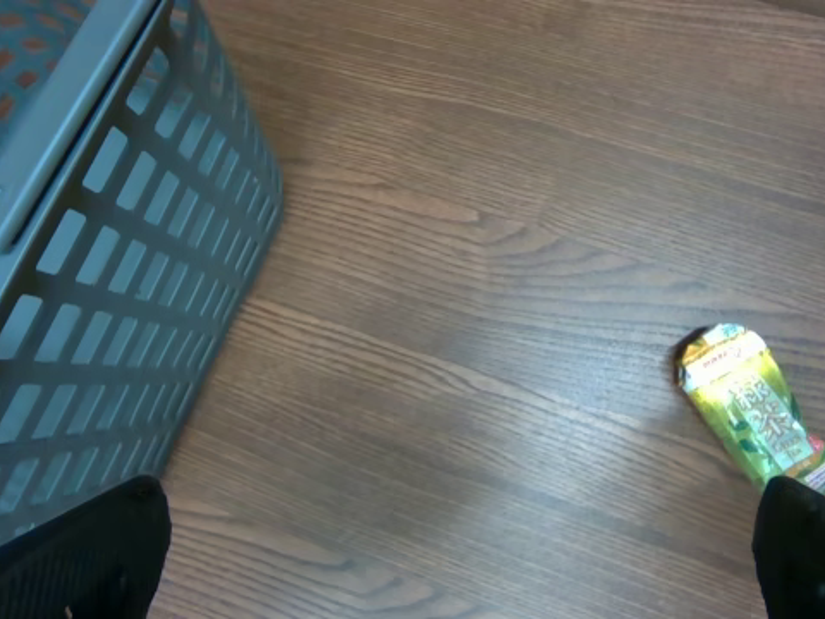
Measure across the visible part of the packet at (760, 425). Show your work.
Real size ≈ 5.7 cm
Edge pixels: (727, 450), (795, 401)
Apparent size = √((795 − 727)² + (450 − 401)²) = 84 px
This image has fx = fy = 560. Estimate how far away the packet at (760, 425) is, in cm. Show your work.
Distance = focal length × real size ÷ apparent size = 560 × 5.7 ÷ 84 = 38.0 cm
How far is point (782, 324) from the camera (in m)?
0.43
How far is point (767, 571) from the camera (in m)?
0.08
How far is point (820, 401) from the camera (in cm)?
42.0
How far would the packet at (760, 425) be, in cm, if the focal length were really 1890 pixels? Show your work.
Distance = focal length × real size ÷ apparent size = 1890 × 5.7 ÷ 84 = 128.2 cm
